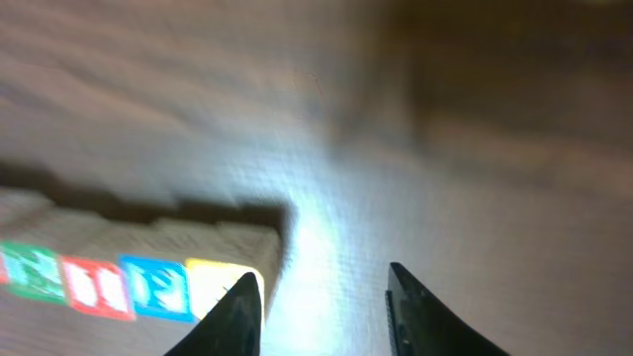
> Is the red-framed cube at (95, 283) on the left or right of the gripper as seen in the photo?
Left.
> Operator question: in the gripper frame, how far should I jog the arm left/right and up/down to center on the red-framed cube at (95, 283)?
Left 9.4 centimetres; down 2.8 centimetres.
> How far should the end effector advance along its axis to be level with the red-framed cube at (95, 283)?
3.3 centimetres.
